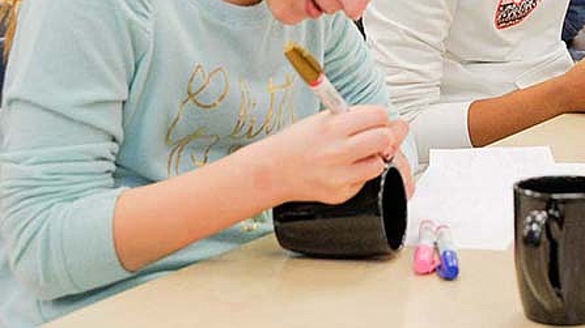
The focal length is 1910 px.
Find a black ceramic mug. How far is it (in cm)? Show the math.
Location: (564, 247)
Endpoints: (564, 177), (564, 324)
Size in pixels = 324 - 177 = 147 px
Actual size ~ 11.9 cm
Distance = focal length * actual size / size in pixels = 1910 * 11.9 / 147 = 154.6 cm
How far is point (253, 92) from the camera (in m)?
1.81
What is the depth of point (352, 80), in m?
1.96
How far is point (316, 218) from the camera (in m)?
1.66
